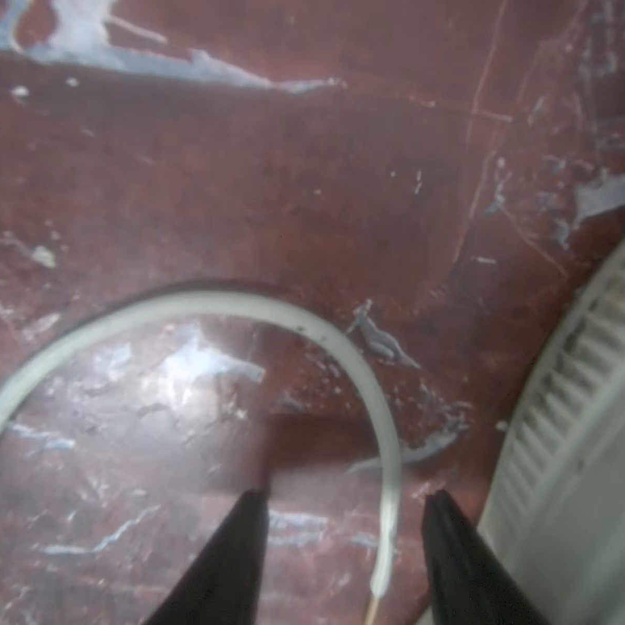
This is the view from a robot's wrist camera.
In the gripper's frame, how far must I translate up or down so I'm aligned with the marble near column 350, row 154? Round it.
8 centimetres up
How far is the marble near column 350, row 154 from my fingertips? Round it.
about 8 centimetres
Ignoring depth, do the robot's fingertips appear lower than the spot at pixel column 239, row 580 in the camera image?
no
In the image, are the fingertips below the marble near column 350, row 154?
yes
